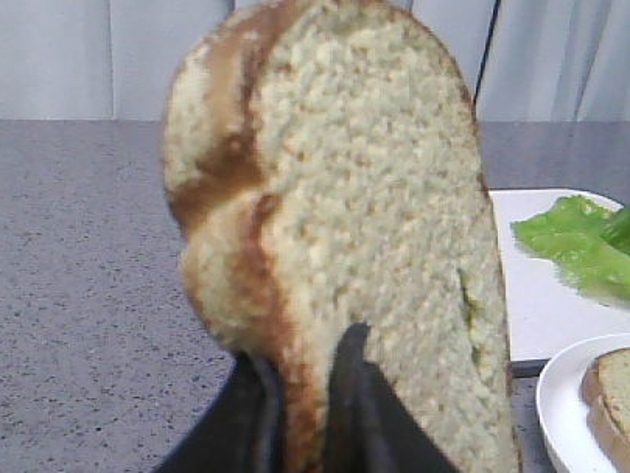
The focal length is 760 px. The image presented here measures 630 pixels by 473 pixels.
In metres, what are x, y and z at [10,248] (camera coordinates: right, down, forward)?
(-0.201, 0.008, 0.505)

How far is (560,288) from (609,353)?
4.17 inches

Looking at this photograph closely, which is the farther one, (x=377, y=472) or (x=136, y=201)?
(x=136, y=201)

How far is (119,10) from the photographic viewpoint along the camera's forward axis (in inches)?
28.19

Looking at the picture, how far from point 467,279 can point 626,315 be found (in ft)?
1.21

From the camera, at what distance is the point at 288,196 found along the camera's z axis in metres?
0.12

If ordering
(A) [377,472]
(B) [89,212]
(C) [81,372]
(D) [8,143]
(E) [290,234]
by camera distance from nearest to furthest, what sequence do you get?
(A) [377,472] → (E) [290,234] → (C) [81,372] → (B) [89,212] → (D) [8,143]

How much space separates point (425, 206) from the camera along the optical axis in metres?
0.15

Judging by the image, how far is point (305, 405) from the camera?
0.364 ft

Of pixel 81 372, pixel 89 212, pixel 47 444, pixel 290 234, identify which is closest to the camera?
pixel 290 234

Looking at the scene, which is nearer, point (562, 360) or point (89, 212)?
point (562, 360)

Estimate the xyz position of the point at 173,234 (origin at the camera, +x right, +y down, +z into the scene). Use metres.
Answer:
(-0.102, -0.002, 0.550)

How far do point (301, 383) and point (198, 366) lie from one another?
1.003ft

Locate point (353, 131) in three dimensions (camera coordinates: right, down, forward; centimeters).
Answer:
(0.7, -1.9, 13.7)

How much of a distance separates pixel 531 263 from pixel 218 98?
0.47 meters

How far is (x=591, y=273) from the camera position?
520 mm

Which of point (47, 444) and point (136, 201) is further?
point (136, 201)

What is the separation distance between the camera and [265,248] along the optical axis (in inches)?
4.36

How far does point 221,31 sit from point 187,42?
65.3 centimetres

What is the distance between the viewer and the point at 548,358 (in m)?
0.44

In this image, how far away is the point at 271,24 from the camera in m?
0.12

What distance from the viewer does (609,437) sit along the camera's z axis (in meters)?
0.36

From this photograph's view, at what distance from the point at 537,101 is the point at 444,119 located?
2.576 feet
